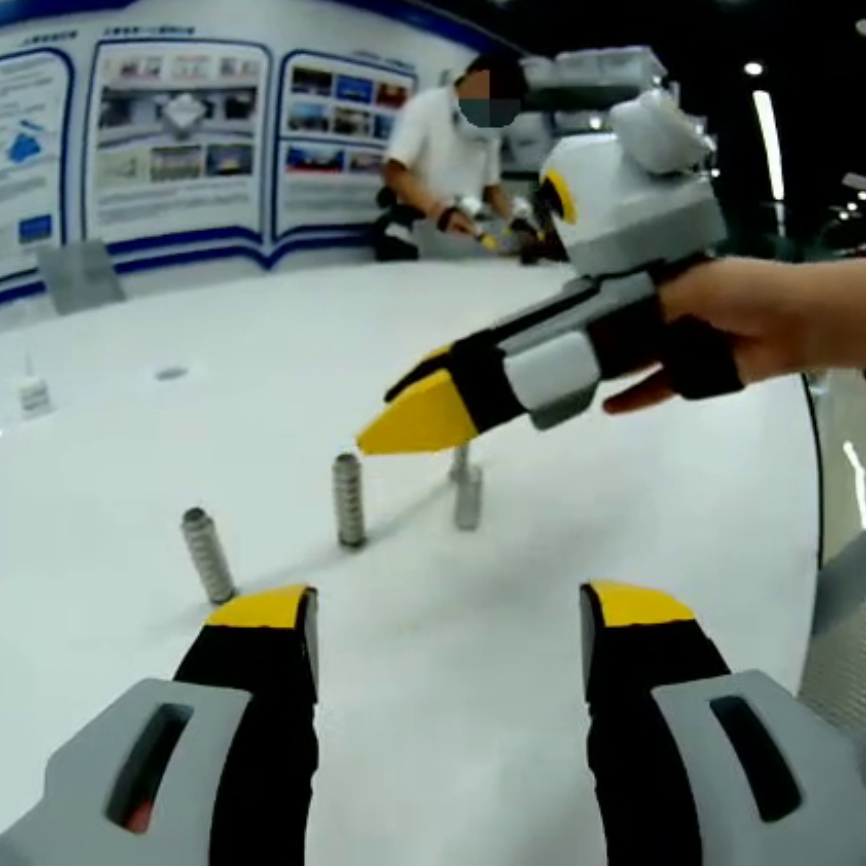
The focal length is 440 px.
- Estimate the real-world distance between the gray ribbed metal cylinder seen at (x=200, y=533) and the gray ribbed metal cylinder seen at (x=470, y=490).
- It comes to 16.8 cm.
